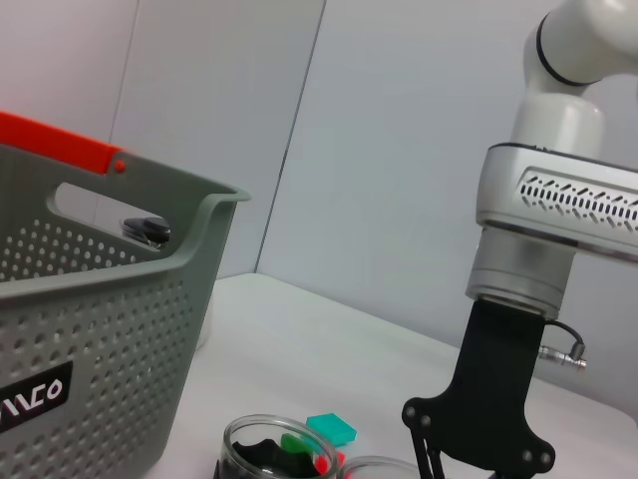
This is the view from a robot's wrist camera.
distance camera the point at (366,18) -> Somewhere near 36 inches.
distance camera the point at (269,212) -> Somewhere near 39 inches.
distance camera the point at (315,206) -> Somewhere near 38 inches.
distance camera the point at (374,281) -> Somewhere near 37 inches.
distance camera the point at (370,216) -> Somewhere near 37 inches.
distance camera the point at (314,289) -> Somewhere near 39 inches.
